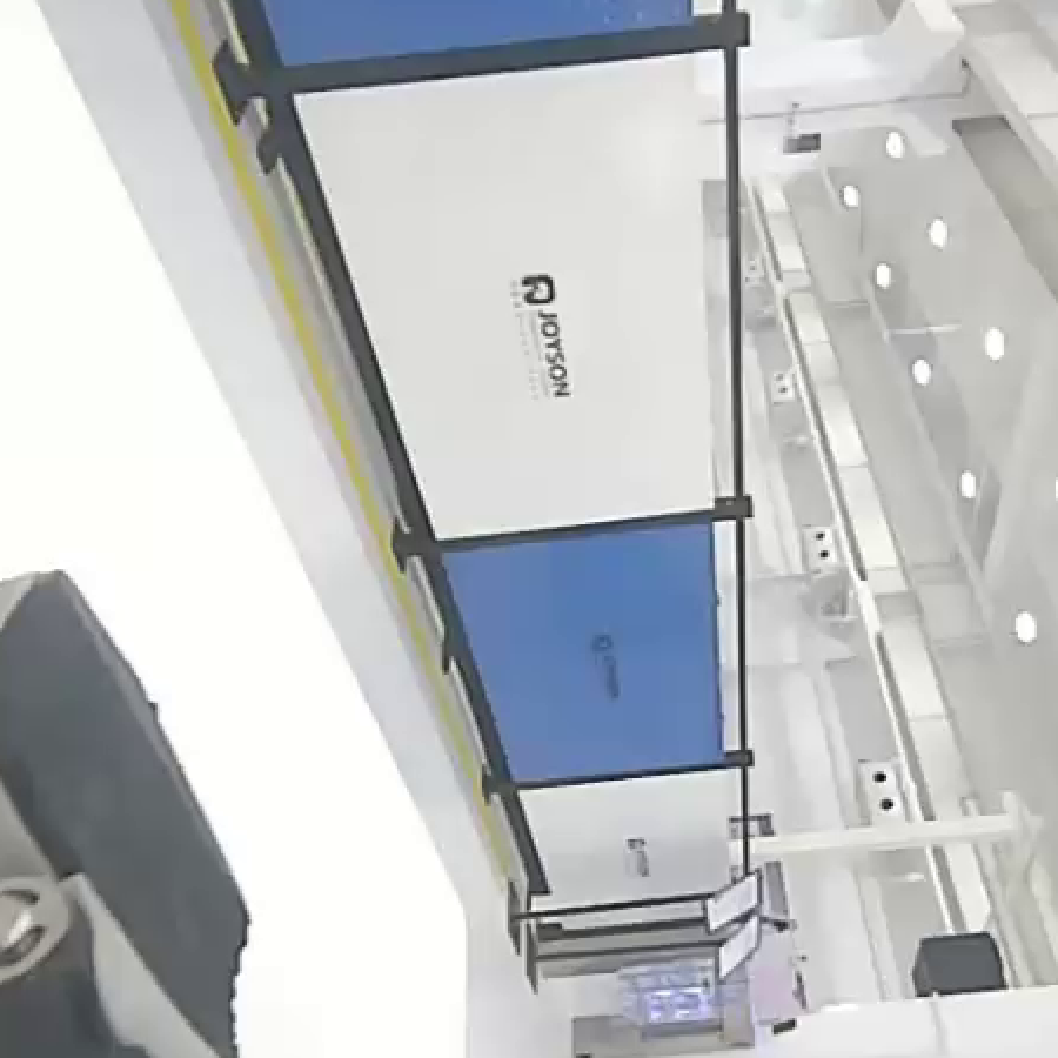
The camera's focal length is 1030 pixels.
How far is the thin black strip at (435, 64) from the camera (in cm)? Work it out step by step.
Physical size: about 86.1 cm
Endpoints: (251, 85), (749, 29)
Size in pixels = sqrt((749 - 251)^2 + (85 - 29)^2) = 501 px
Depth = focal length * physical size / size in pixels = 1030 * 86.1 / 501 = 177.0 cm
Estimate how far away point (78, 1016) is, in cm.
7.4
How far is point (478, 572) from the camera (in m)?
2.271
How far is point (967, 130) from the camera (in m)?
5.653
